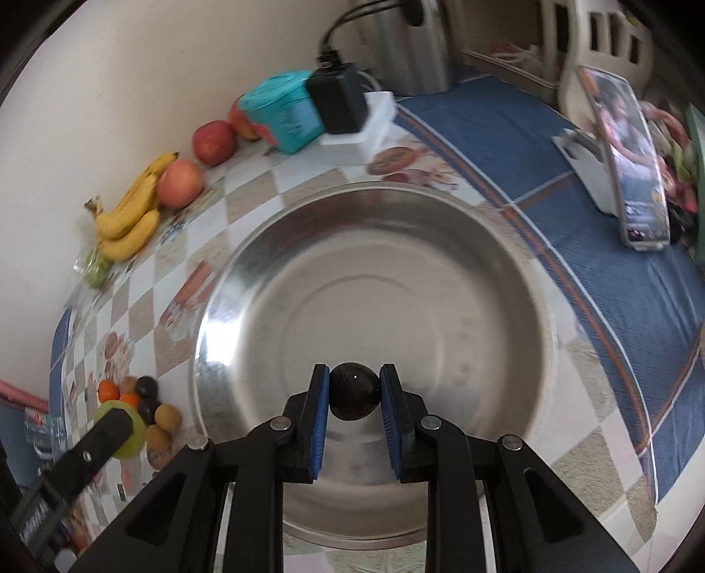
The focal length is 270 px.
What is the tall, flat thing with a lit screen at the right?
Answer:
A smartphone.
Could you figure out which of the spot at pixel (242, 231) and the dark plum at pixel (355, 390) is farther away?
Answer:
The spot at pixel (242, 231).
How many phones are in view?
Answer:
There is one phone in view.
please estimate depth for the wide metal bowl at pixel (440, 247)
Answer:
17.8 cm.
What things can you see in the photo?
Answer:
There is a wide metal bowl, a gripper holding a dark round object, bananas, red fruits, other small fruits, a teal container, a black plug in a white power strip, a phone, and a checkered cloth.
